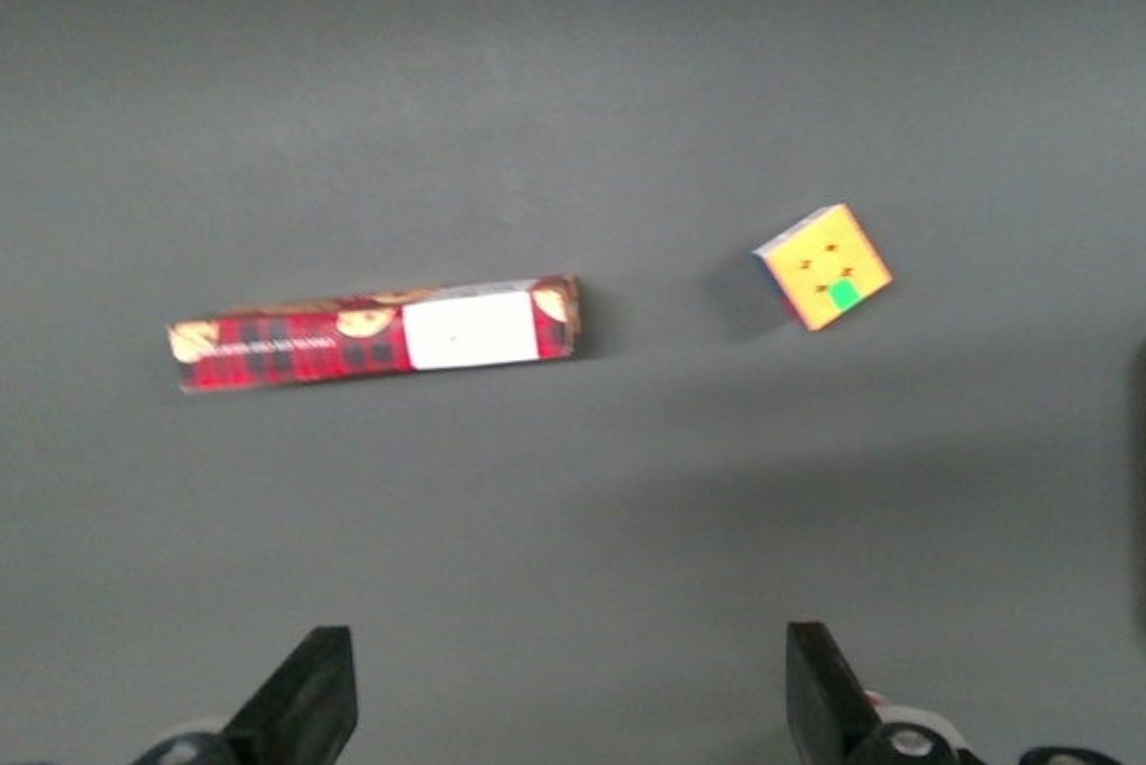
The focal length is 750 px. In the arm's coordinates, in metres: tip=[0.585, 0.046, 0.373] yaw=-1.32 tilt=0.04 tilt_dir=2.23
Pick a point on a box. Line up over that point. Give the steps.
Box: at (501, 321)
Spot straight below the gripper: (615, 370)
Gap right in the image ≈ -0.062 m
Gap up in the image ≈ 0.043 m
Image right, in the arm's axes = (cos(yaw), sin(yaw)) = (cos(-1.32), sin(-1.32)) = (0.248, -0.969)
Image up, in the arm's axes = (-sin(yaw), cos(yaw)) = (0.969, 0.248)
Move = gap right × image right + gap up × image up = -0.062 × (0.248, -0.969) + 0.043 × (0.969, 0.248) = (0.026, 0.071) m
New position = tip + move = (0.585, 0.046) + (0.026, 0.071) = (0.611, 0.117) m
Length of the move = √(0.026² + 0.071²) = 0.076 m
Lined up to begin with (within 0.02 m)? 0.076 ≥ 0.02, so no
